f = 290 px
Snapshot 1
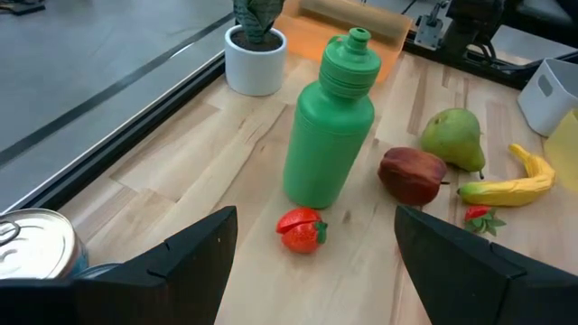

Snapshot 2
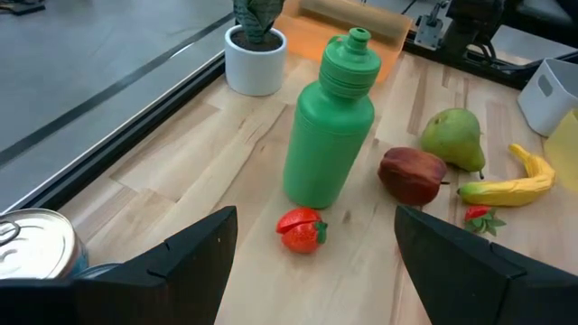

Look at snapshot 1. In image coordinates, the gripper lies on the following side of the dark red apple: left.
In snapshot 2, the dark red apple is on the right.
